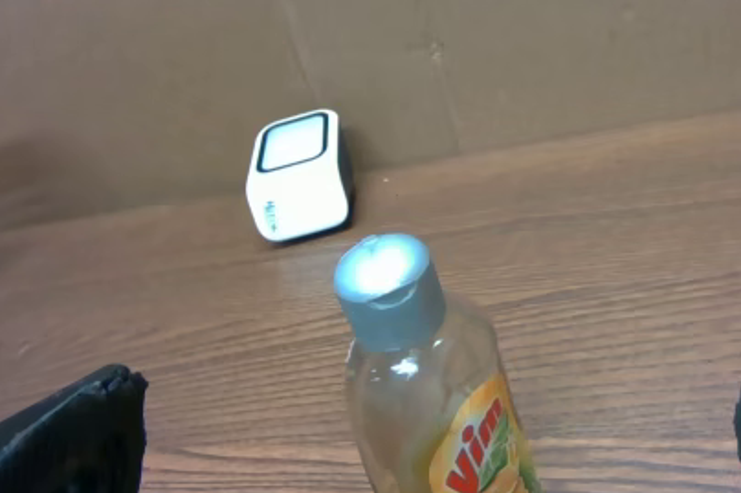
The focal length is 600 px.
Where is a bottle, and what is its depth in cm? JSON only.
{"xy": [431, 411], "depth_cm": 18.6}
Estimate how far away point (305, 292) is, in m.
0.486
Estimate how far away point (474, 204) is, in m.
0.543
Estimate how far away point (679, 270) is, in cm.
38.9
